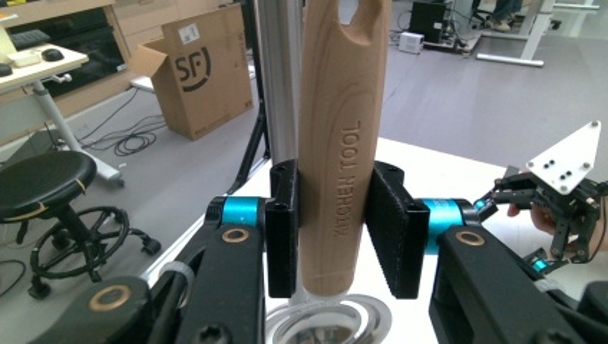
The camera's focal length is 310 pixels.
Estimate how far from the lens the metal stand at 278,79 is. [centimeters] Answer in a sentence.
The metal stand at 278,79 lies at roughly 14.6 cm from the camera.
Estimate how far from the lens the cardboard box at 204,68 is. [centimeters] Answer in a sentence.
The cardboard box at 204,68 lies at roughly 172.7 cm from the camera.
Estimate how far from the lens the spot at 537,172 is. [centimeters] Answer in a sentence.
The spot at 537,172 lies at roughly 34.5 cm from the camera.
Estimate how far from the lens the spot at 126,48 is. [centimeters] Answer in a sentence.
The spot at 126,48 lies at roughly 232.6 cm from the camera.
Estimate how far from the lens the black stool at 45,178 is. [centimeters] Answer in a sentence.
The black stool at 45,178 lies at roughly 94.8 cm from the camera.
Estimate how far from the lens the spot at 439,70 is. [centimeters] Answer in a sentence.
The spot at 439,70 lies at roughly 258.6 cm from the camera.
